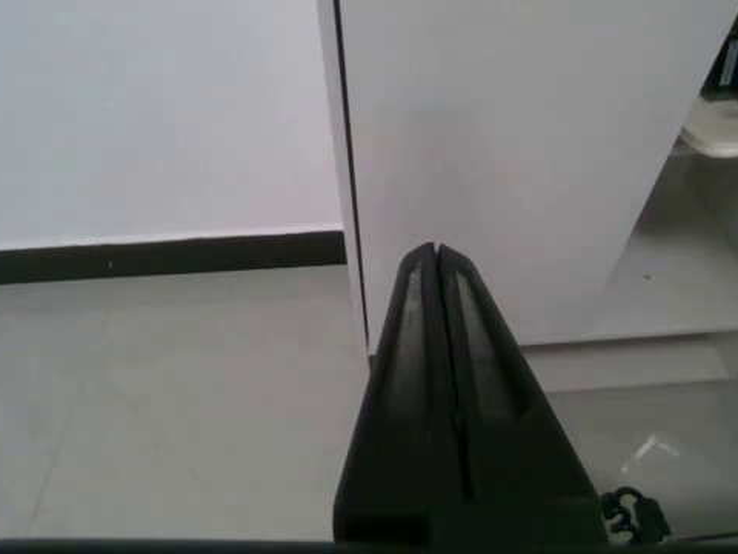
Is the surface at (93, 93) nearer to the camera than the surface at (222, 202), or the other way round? The surface at (93, 93).
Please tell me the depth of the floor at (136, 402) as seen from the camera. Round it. Roughly 0.60 m.
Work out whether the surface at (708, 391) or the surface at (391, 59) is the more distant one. The surface at (708, 391).
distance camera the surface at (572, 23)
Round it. Roughly 0.25 m.
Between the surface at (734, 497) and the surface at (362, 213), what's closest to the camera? The surface at (362, 213).
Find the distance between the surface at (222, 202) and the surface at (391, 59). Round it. Roughly 0.42 m.
